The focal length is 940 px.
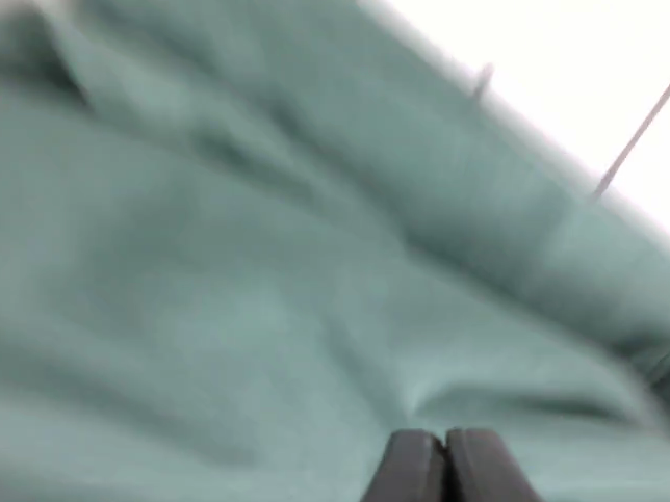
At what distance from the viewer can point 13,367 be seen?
270 mm

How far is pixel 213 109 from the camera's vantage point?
0.291m

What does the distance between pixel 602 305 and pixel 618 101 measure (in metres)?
0.067

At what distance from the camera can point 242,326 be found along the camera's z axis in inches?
10.90

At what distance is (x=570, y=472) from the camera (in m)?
0.272

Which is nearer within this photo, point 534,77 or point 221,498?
point 221,498

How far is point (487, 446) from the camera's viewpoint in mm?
108

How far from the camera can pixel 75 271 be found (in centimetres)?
27.7

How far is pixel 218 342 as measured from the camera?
0.903ft

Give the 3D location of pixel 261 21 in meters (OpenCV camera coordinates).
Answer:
(-0.023, -0.072, 0.298)

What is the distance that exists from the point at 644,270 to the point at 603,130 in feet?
0.157

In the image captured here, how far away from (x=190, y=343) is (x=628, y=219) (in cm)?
13.9

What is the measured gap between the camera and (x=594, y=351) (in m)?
0.289

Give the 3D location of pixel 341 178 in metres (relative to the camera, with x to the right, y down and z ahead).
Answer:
(0.002, -0.023, 0.293)

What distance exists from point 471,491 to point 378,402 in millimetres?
180

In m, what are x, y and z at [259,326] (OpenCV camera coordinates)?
(-0.022, 0.022, 0.277)

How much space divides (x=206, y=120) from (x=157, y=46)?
0.032 metres

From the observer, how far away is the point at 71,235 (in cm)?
28.0

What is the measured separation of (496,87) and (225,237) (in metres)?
0.100
